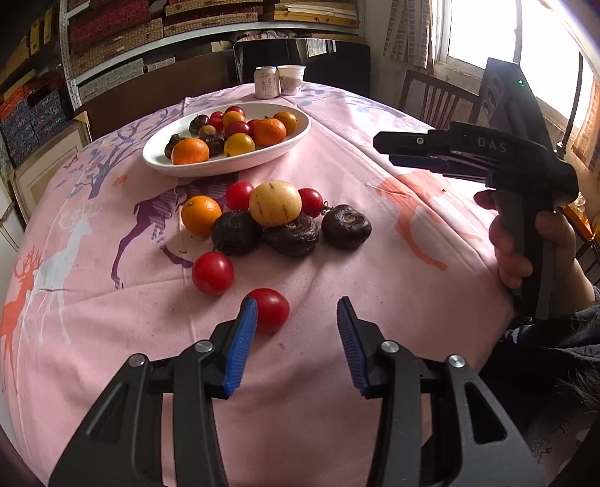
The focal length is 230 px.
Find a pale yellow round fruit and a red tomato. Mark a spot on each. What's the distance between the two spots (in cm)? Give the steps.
Pale yellow round fruit: pixel (274, 202), depth ≈ 16.2 cm
Red tomato: pixel (269, 309), depth ≈ 13.3 cm
Gap in the image plane ≈ 6.9 cm
Depth gap = 16.2 − 13.3 = 2.9 cm
Straight-line distance = √(gap in the image plane² + depth gap²) = √(6.9² + 2.9²) = 7.5 cm
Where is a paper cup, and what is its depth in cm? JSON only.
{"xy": [291, 79], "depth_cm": 48.5}
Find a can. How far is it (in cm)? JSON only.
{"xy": [266, 82], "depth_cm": 47.7}
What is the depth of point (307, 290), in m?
0.164
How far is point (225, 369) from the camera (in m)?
0.065
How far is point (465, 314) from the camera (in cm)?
13.5
